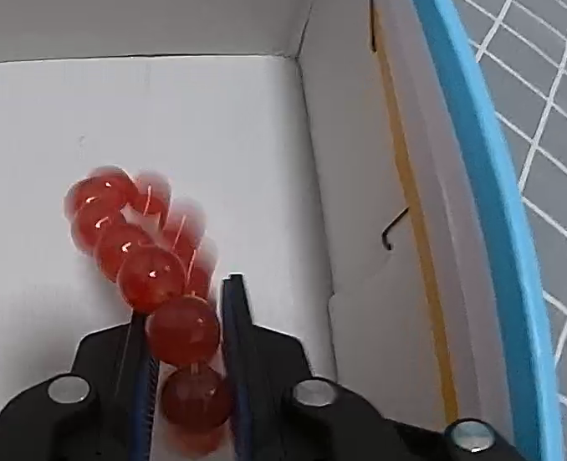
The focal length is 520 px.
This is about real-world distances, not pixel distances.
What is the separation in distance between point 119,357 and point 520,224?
0.077 metres

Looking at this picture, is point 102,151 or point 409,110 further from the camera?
point 102,151

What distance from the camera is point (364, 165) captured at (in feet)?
0.515

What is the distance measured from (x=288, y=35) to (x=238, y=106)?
0.040 meters

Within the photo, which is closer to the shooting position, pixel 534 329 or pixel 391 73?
pixel 534 329

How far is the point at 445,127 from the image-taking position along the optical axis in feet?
0.340

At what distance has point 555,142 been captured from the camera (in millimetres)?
249

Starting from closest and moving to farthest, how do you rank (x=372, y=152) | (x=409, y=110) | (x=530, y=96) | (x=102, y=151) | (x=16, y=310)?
(x=409, y=110), (x=372, y=152), (x=16, y=310), (x=102, y=151), (x=530, y=96)

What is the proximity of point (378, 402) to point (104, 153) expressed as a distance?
0.141m

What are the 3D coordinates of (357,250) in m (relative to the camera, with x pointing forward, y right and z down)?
(0.169, 0.024, 0.007)

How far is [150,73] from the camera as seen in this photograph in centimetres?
21.5

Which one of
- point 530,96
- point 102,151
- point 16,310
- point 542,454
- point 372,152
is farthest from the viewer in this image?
point 530,96

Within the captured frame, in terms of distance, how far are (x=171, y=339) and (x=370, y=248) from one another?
7.9 cm

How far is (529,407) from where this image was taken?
3.18 inches

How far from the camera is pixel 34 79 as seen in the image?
0.669ft

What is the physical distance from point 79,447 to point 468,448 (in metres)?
0.059

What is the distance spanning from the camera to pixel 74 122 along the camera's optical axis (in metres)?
0.201

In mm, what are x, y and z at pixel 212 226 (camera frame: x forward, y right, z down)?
(198, -27, -2)

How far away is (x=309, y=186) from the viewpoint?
211mm

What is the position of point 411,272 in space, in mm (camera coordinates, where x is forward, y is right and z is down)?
(127, 32, 11)

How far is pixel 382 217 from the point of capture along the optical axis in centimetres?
14.4

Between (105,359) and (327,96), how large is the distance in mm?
136

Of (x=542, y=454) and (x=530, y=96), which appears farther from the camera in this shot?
(x=530, y=96)
